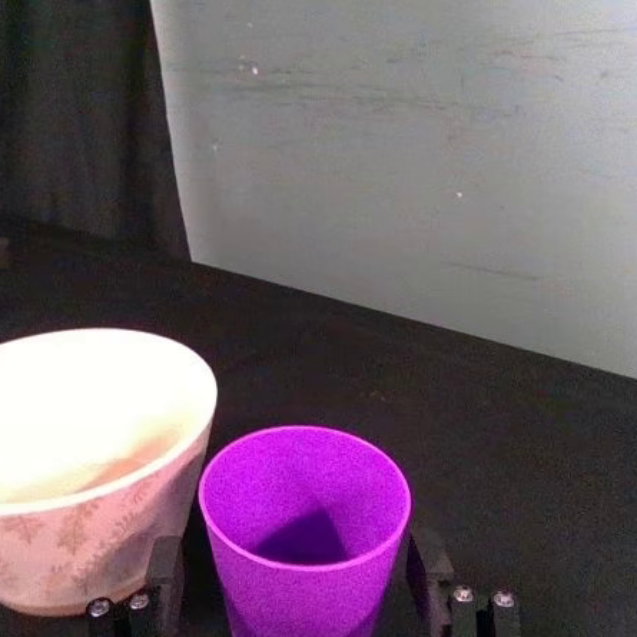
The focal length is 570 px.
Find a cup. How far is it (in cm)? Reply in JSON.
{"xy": [304, 504], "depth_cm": 20.6}
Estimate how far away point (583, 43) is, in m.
0.561
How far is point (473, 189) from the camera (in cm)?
68.0
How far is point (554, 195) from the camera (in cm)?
62.8
